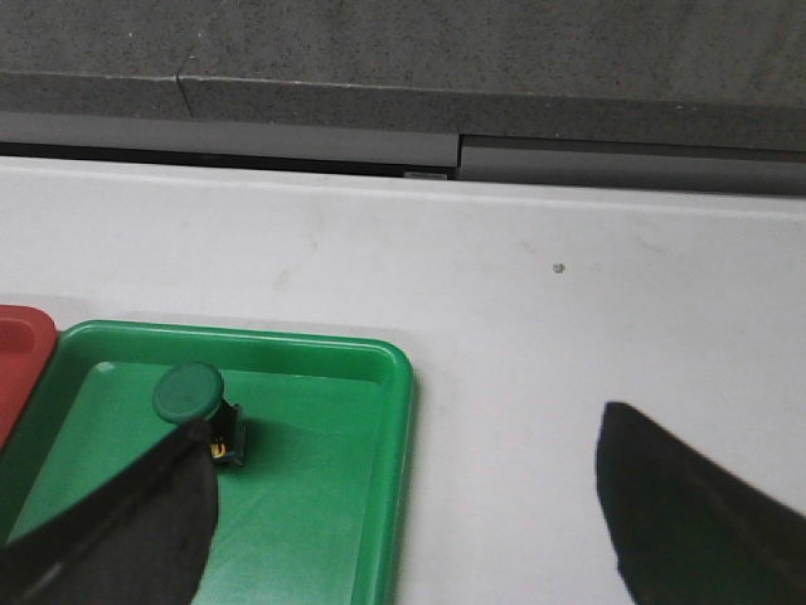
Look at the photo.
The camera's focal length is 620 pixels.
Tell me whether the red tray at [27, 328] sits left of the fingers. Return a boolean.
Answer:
True
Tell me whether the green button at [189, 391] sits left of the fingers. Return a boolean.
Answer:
True
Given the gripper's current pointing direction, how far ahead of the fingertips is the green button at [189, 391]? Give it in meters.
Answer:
0.203 m
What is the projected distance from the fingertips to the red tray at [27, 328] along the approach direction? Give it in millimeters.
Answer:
299 mm
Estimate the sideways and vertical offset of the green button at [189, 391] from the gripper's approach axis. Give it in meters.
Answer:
Left by 0.120 m / down by 0.103 m
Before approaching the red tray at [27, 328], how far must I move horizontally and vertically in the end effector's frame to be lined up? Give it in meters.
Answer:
Left by 0.264 m / down by 0.108 m
